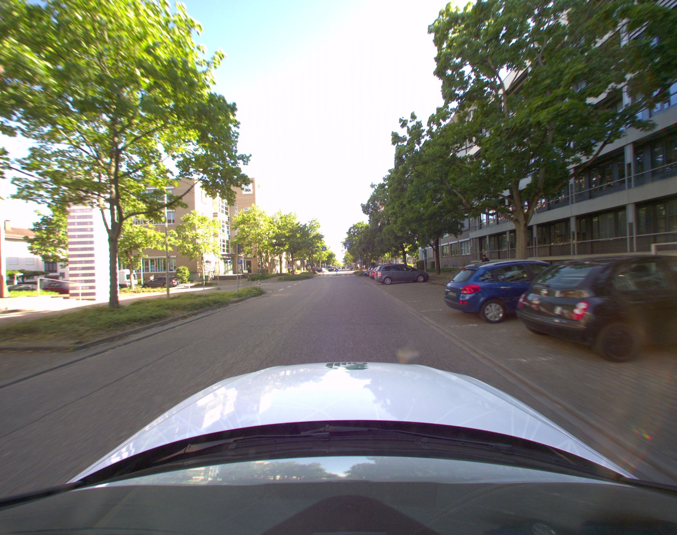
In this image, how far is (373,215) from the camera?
3514 cm

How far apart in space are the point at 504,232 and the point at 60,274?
78893mm

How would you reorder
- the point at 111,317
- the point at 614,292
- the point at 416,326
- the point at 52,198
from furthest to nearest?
the point at 52,198
the point at 111,317
the point at 416,326
the point at 614,292

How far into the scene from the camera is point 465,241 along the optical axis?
38.6 metres

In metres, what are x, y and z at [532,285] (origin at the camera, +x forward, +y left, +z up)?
(4.88, -3.64, -0.38)

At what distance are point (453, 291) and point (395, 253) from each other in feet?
118

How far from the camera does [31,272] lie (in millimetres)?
40349

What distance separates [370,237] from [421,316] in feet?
95.2

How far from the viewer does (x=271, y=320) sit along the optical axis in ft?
25.2

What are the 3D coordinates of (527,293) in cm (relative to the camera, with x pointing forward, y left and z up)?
(491, -357, -53)

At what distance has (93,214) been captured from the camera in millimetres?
16575

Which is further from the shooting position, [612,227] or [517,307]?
[612,227]

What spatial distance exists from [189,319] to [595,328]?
10253 millimetres

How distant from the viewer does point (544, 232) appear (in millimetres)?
23318

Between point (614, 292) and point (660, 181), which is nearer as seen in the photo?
point (614, 292)

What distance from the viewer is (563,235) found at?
22685 millimetres

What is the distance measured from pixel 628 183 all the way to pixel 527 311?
1838 centimetres

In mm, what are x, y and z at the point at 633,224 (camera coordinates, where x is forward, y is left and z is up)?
(15052, -17235, 2445)

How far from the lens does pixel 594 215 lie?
1864 cm

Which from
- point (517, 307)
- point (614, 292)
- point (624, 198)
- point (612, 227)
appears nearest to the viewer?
point (614, 292)

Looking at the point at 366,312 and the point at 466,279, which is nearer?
the point at 466,279

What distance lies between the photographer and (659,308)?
11.9 ft

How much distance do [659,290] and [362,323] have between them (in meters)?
5.36
